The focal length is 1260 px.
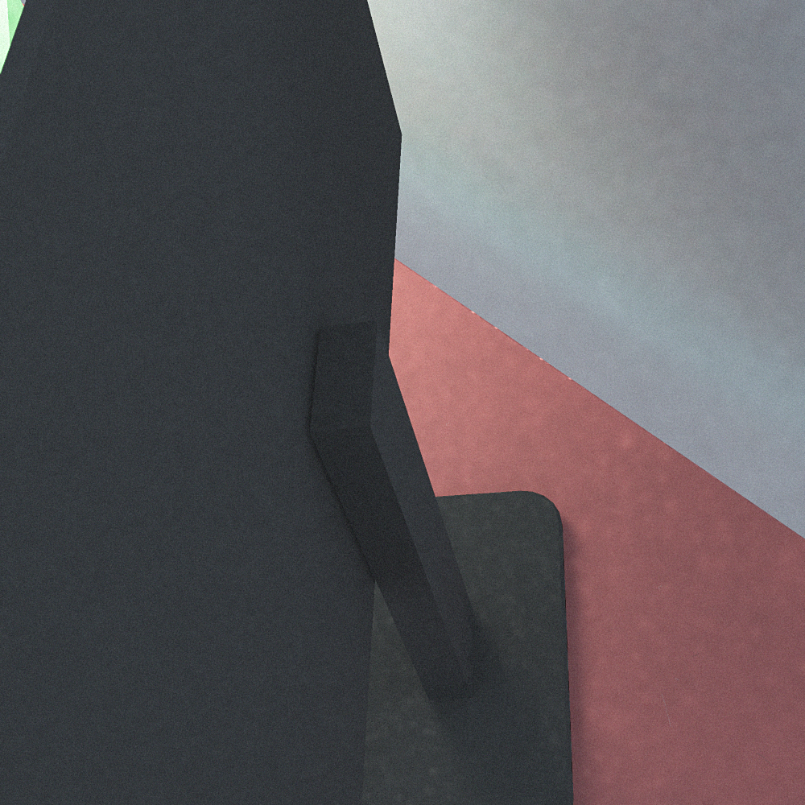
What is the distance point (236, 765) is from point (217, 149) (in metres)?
0.201

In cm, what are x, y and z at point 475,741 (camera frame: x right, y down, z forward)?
(4.0, 18.8, 69.8)

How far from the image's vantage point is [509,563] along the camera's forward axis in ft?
2.493

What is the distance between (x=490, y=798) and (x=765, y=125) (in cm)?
38.7

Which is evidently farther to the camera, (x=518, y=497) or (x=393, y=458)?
(x=518, y=497)

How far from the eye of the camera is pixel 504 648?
2.388 ft

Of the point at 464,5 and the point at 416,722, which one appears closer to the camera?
the point at 416,722

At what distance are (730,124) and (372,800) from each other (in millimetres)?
417

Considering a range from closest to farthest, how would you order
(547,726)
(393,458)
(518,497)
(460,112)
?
(393,458) → (547,726) → (518,497) → (460,112)

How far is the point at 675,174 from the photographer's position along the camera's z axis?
75.0 cm

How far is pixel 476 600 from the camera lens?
29.51 inches

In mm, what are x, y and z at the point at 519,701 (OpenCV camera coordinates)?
(66, 168, 707)

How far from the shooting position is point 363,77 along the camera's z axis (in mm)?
687

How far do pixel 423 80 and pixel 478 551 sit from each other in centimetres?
35.6

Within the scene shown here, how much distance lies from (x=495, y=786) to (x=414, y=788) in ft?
0.147

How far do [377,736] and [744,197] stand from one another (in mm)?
370

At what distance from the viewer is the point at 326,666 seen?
50.7 centimetres

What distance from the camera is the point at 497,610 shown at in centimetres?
74.3

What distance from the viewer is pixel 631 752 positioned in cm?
68.8

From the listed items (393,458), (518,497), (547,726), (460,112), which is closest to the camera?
(393,458)

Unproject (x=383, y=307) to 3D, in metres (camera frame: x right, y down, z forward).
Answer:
(-0.010, -0.052, 0.690)

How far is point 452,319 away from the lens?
89.6 cm
